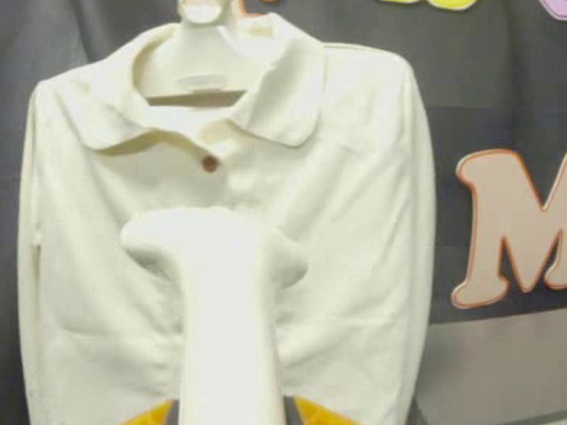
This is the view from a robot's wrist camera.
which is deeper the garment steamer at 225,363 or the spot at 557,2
The spot at 557,2.
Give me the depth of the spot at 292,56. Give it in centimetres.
About 42.6 cm.
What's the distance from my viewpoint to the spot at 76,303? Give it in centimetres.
About 42.3 cm.
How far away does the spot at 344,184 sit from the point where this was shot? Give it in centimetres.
About 42.1 cm.
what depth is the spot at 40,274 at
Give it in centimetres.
About 43.0 cm.
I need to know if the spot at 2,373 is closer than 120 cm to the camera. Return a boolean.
True
